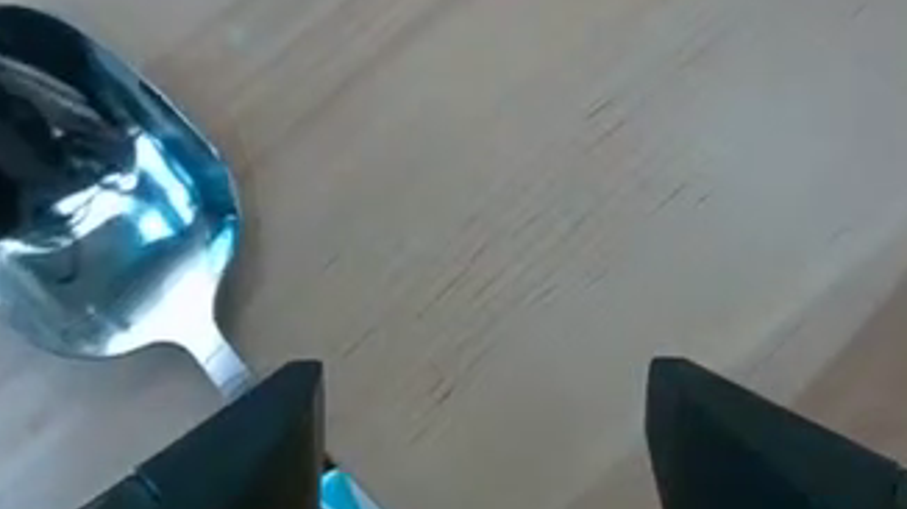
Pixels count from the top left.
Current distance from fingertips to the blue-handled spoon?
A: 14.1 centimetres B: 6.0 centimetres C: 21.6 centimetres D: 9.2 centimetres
B

